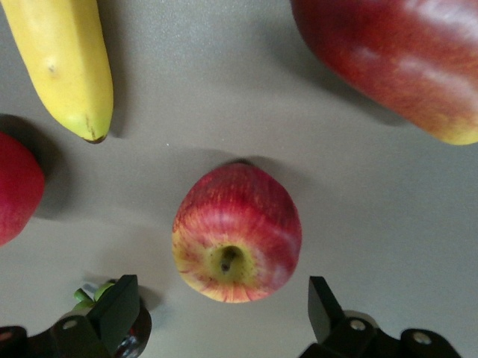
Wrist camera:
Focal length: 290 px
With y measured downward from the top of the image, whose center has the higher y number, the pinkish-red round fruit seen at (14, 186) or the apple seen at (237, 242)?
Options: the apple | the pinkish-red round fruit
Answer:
the apple
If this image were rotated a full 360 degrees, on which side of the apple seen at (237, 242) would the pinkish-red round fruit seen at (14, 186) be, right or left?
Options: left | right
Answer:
left
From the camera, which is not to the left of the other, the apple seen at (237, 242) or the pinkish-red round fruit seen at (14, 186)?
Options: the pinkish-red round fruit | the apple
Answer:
the apple
